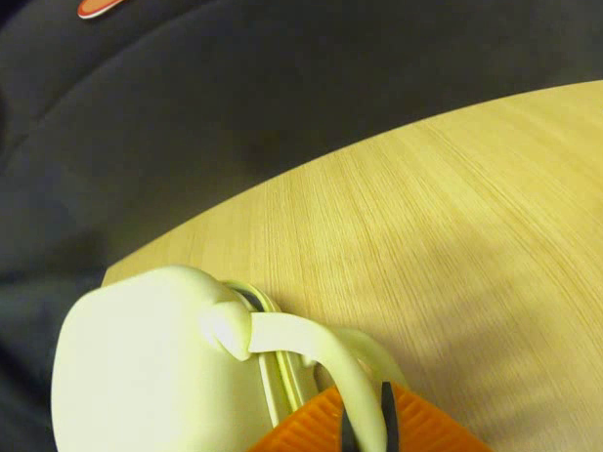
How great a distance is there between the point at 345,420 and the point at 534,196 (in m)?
0.33

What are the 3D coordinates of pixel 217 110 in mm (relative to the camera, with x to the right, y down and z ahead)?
(-109, -159, 352)

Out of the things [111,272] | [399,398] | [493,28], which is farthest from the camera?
[111,272]

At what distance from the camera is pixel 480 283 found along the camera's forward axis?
0.24 metres

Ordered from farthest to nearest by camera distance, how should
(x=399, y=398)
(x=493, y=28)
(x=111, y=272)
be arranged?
(x=111, y=272) → (x=493, y=28) → (x=399, y=398)

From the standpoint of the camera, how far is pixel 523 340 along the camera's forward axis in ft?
0.61

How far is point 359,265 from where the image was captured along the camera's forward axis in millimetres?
327

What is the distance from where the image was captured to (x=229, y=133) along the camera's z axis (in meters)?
0.38

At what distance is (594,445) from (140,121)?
23.25 inches

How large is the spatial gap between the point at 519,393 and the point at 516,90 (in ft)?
1.49

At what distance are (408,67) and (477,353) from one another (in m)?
0.36

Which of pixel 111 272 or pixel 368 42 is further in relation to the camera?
pixel 111 272

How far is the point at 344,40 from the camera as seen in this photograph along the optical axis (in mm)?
296

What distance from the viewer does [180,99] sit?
32.8cm

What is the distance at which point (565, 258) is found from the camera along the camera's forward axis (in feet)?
0.70

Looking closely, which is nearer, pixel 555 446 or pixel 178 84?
pixel 555 446

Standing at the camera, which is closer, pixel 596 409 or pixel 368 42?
pixel 596 409

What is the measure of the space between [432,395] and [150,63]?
1.528 ft

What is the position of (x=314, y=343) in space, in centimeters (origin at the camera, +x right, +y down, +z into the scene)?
(0.4, 5.7, 12.7)

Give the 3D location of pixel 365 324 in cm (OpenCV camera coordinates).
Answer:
(5.7, 10.5, 27.4)

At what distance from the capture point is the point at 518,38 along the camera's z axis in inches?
10.69

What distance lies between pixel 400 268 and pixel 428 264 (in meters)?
0.03

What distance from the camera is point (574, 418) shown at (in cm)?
12.0
